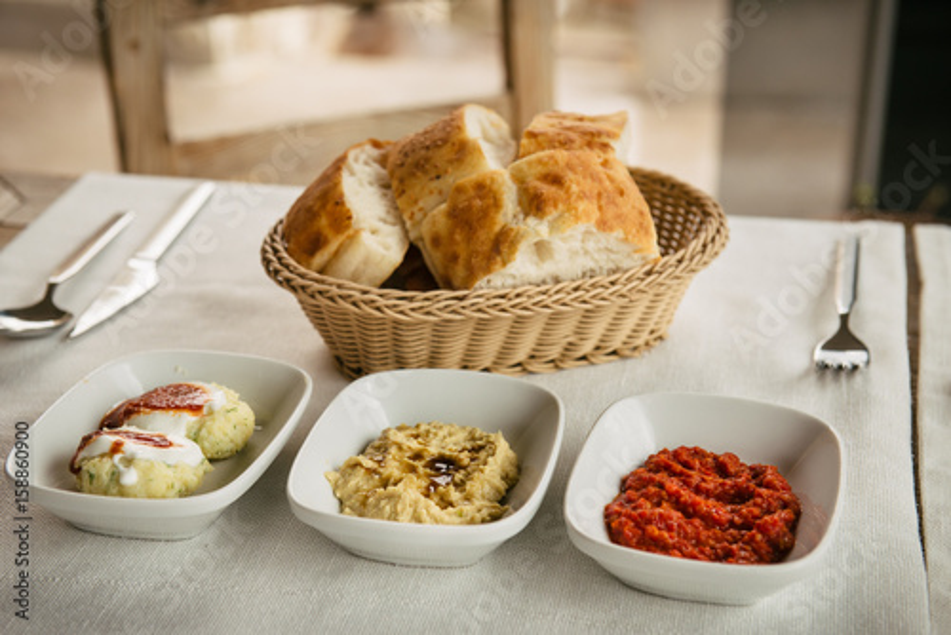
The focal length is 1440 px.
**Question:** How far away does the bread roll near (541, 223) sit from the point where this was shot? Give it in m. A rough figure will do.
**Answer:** Roughly 0.64 m

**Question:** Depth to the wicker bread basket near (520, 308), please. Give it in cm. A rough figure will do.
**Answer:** Roughly 63 cm

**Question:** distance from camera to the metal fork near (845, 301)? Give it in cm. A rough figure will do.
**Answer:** Roughly 72 cm

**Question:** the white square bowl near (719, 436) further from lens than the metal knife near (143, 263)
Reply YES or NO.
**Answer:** NO

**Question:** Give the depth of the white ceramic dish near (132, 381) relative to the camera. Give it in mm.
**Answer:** Roughly 640 mm

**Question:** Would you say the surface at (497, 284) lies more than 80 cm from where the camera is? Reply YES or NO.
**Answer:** NO

